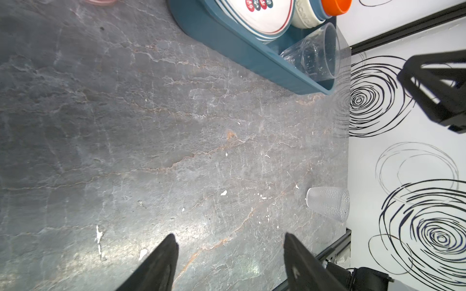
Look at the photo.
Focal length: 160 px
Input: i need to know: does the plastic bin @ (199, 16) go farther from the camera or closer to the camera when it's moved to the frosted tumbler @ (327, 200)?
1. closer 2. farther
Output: 2. farther
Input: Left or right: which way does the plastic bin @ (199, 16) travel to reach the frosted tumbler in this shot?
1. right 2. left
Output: 1. right
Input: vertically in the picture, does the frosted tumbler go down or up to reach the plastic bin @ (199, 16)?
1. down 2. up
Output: 2. up
